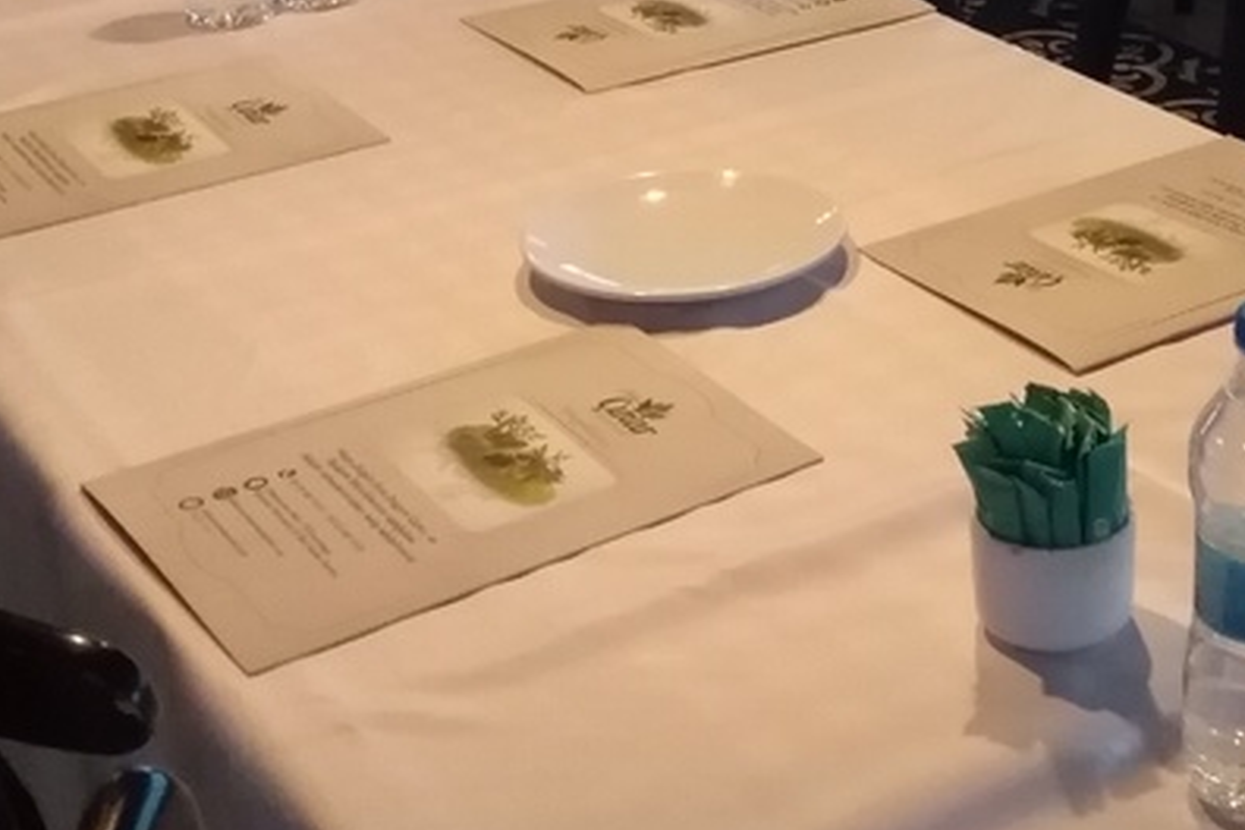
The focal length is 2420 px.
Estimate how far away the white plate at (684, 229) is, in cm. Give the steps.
Edge pixels: (523, 247), (845, 226)
Physical size ~ 19.1 cm
Apparent size = sqrt((845 - 523)**2 + (247 - 226)**2) = 323 px
Distance = focal length * physical size / apparent size = 2420 * 19.1 / 323 = 143.1 cm
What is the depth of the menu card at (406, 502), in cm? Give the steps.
Edge pixels: (159, 580), (744, 401)
Physical size ~ 30.4 cm
Apparent size = sqrt((744 - 159)**2 + (580 - 401)**2) = 612 px
Distance = focal length * physical size / apparent size = 2420 * 30.4 / 612 = 120.2 cm
